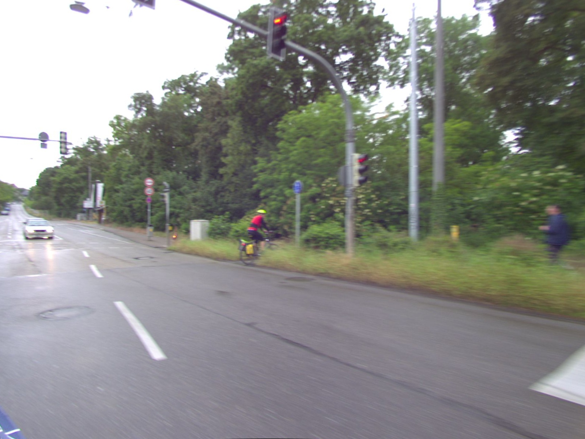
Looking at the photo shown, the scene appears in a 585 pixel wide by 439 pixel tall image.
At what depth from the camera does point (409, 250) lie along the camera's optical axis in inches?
341

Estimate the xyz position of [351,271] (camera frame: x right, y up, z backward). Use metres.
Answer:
(1.45, -1.25, -9.09)

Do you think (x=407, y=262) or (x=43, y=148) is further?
(x=43, y=148)

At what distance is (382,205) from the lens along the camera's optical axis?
17.3m

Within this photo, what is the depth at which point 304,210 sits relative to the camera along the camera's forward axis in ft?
59.4

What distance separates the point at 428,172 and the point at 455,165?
3.97ft

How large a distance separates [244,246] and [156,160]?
31543mm

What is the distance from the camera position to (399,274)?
8.07m

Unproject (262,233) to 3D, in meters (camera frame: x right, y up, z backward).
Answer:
(-1.05, -0.47, -12.73)

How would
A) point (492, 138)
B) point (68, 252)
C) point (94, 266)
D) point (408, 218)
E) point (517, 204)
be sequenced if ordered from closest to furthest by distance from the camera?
point (94, 266) → point (517, 204) → point (68, 252) → point (408, 218) → point (492, 138)

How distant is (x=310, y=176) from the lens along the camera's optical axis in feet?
63.4

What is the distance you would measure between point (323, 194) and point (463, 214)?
1546 cm

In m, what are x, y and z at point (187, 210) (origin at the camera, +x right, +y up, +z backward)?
(-9.02, 0.71, -30.65)

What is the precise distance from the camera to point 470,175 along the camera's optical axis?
66.1 feet

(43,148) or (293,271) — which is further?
(43,148)

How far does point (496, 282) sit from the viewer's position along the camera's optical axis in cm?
663

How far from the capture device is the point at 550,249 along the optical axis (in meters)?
7.40

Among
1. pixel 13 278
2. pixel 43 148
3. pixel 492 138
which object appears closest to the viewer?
pixel 13 278

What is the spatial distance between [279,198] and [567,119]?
12.7 metres

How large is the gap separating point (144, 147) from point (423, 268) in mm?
39735

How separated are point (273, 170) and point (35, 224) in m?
17.8

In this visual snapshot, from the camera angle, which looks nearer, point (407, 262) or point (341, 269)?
point (407, 262)

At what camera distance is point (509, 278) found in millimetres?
6518
